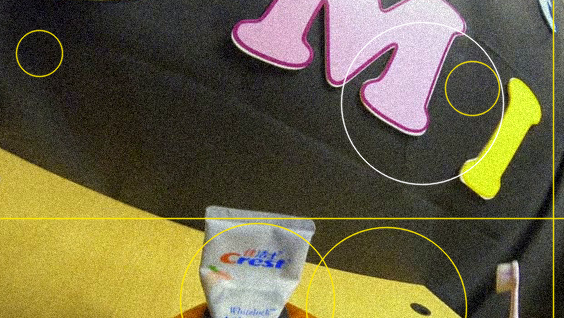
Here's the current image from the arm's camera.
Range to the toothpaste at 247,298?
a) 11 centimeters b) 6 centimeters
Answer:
a) 11 centimeters
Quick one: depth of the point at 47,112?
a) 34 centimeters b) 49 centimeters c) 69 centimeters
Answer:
a) 34 centimeters
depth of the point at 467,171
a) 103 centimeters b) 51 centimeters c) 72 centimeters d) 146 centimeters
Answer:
b) 51 centimeters
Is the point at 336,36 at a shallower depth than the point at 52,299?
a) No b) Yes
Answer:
a) No
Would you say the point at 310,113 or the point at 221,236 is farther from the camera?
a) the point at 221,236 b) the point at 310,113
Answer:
b) the point at 310,113
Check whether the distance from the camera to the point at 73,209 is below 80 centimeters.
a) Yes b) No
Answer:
a) Yes
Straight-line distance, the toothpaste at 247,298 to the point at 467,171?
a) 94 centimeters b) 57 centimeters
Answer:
b) 57 centimeters
